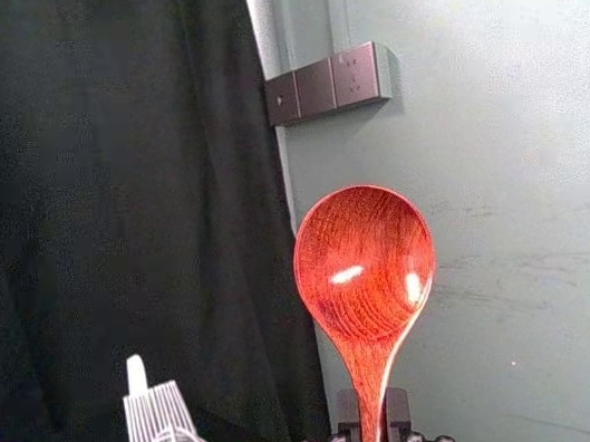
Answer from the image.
depth at the dark curtain near [121, 193]	76 cm
the socket panel near [326, 85] grip opening	9 cm
